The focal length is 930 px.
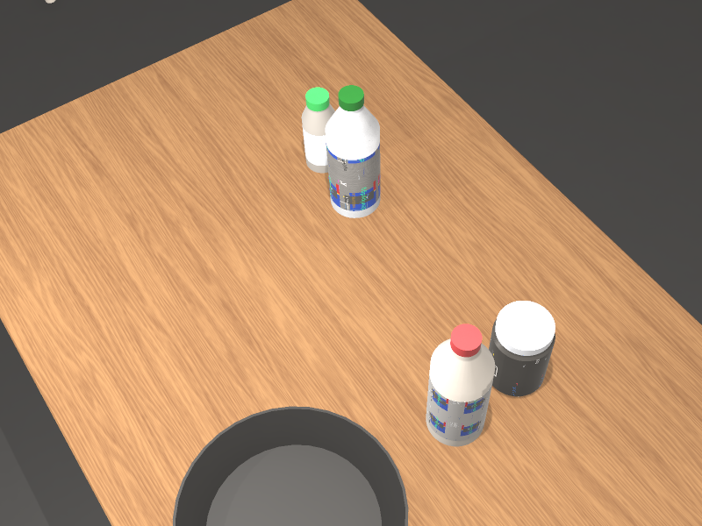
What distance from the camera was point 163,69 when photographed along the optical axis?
1392 mm

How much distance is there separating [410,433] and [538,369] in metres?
0.159

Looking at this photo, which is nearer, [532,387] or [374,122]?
[532,387]

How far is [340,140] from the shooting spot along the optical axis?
111.0 centimetres

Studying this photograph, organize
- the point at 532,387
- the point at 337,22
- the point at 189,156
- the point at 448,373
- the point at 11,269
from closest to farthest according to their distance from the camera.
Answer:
the point at 448,373, the point at 532,387, the point at 11,269, the point at 189,156, the point at 337,22

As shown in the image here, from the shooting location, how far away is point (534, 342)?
982mm

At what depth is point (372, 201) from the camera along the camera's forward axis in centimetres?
120.6

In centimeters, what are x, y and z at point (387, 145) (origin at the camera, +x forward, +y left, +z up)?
(129.2, -5.0, 16.3)

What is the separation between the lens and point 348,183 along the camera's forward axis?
3.819 feet

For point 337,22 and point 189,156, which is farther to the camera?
point 337,22

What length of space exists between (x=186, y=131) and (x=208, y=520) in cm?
57.0

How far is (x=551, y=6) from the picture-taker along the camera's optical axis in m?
2.388

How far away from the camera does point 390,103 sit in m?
1.338

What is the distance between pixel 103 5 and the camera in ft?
8.018

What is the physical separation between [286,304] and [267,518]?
0.271 meters

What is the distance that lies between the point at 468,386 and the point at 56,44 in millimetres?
1809

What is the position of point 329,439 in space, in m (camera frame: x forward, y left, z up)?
(1.025, 0.024, -0.194)
